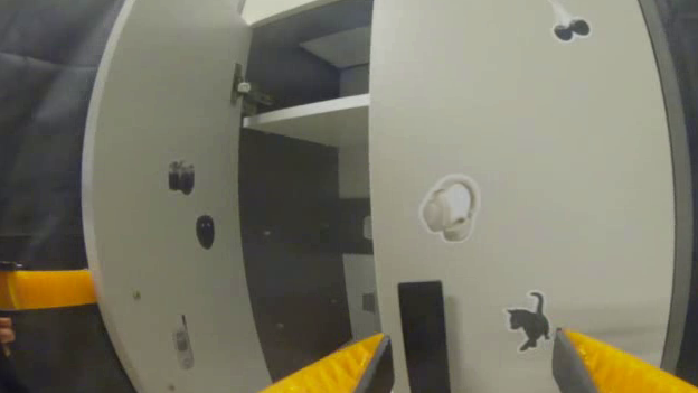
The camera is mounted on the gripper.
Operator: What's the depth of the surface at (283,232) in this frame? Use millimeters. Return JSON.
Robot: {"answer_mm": 570}
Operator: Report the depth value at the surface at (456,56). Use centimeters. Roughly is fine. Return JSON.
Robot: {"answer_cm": 22}
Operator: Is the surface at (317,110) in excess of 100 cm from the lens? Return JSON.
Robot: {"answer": false}
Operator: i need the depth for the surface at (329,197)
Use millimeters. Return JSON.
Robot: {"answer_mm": 691}
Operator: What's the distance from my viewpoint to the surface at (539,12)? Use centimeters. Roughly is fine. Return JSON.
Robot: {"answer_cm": 21}
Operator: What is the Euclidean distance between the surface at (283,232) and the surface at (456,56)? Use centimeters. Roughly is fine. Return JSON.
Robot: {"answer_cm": 43}
